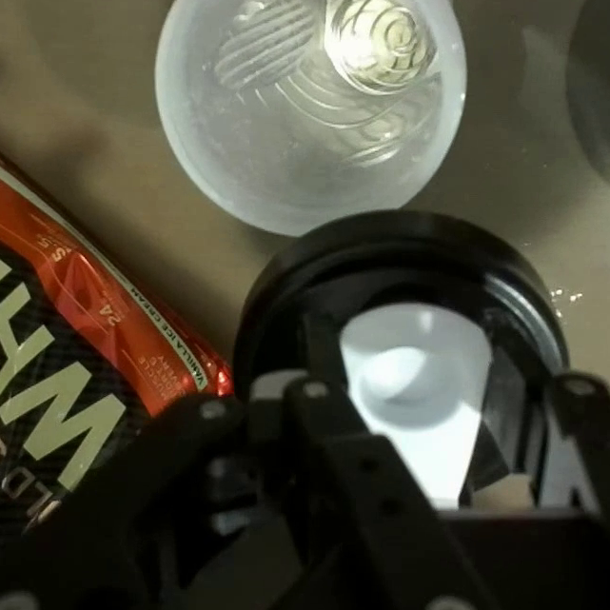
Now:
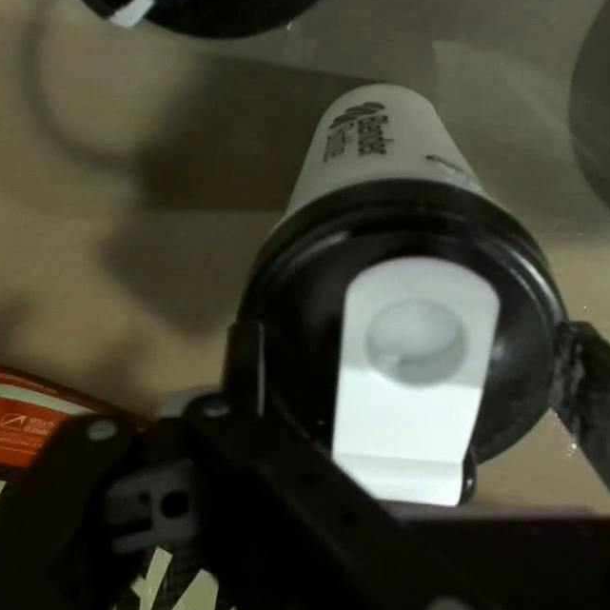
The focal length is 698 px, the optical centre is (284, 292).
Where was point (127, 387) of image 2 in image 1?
[73, 185]
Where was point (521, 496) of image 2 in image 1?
hidden
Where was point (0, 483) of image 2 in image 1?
out of view
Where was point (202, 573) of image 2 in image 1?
[77, 363]
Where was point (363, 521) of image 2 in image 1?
on the gripper
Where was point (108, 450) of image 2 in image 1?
on the gripper
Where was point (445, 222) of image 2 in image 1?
moved
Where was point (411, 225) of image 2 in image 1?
moved
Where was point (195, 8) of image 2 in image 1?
out of view
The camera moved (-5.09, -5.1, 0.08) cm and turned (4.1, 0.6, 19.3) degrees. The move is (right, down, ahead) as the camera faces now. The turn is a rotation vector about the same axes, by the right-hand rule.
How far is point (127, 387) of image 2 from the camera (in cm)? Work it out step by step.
Same point in image 1: (73, 185)
Lens distortion: small
Corrected for the turn = (73, 185) rotated by (-4.1, -0.6, -19.3) degrees = (51, 311)
Parallax in x = 51 - 127 = -76 px
Pixels from centre = 51 - 284 = -233 px
Depth = (focal length × move right - pixels from centre × move ahead) / parallax = (698 × (-5.09) - (-233) × 0.08) / (-76) = (-3552.82 - (-18.64)) / (-76) = -3534.18 / (-76) = 46.5 cm
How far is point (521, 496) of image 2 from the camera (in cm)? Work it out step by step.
Same point in image 1: hidden, so can't triangulate
Estimated depth ≈ 47.9 cm
